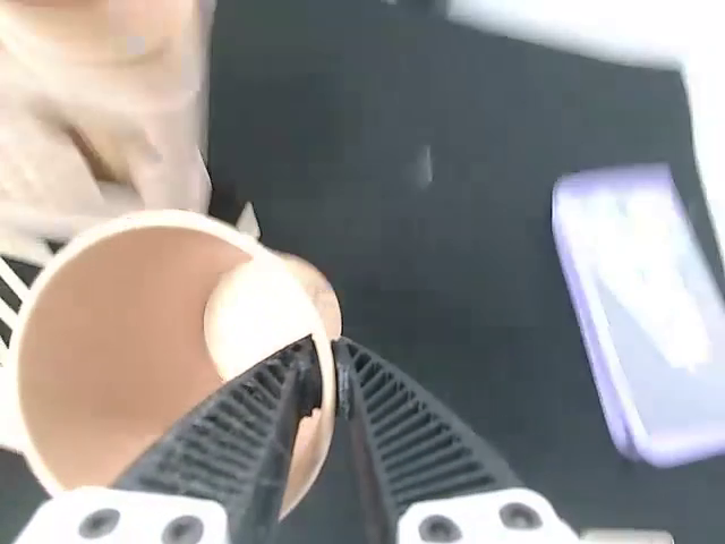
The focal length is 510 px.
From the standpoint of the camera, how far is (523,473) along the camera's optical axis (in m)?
0.35

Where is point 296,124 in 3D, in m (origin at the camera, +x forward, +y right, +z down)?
(0.384, -0.045, -0.106)

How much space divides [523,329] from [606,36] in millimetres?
317

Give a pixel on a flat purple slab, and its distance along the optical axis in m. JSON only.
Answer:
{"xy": [640, 313], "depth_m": 0.407}

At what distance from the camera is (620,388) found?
379 mm

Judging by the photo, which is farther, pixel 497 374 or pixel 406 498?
pixel 497 374

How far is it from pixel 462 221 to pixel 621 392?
0.559 feet

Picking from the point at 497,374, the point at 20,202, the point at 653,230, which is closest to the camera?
the point at 20,202

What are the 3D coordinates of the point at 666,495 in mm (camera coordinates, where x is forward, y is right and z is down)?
(373, 225, 167)

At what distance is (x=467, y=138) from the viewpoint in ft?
1.38

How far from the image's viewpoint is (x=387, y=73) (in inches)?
16.53

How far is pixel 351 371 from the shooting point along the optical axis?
118 millimetres

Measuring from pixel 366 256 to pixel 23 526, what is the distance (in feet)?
0.83

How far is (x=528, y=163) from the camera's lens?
430 millimetres

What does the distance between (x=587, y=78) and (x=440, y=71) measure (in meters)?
0.15

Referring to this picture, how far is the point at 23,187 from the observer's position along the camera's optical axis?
29.0cm

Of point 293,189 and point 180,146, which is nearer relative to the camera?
point 180,146

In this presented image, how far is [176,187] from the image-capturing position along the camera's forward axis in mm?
289
